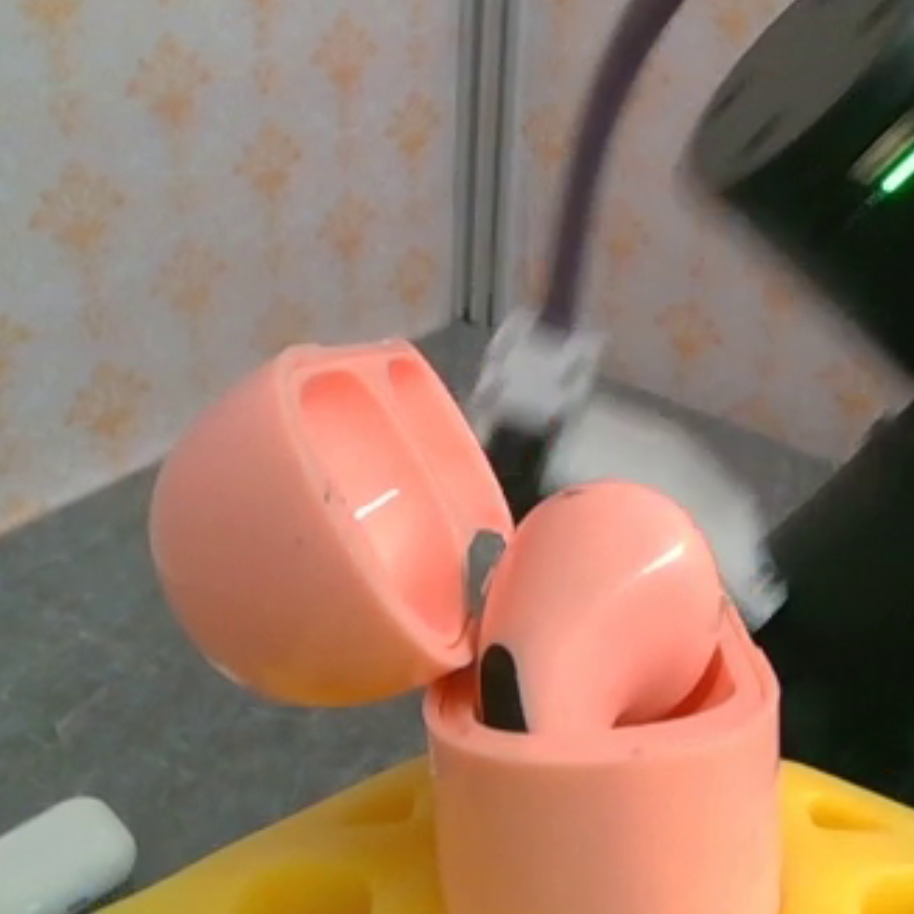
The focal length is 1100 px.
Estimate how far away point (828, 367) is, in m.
0.811
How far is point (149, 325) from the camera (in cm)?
69.3
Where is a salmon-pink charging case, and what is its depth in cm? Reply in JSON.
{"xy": [320, 507], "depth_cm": 5.6}
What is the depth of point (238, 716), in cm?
51.4
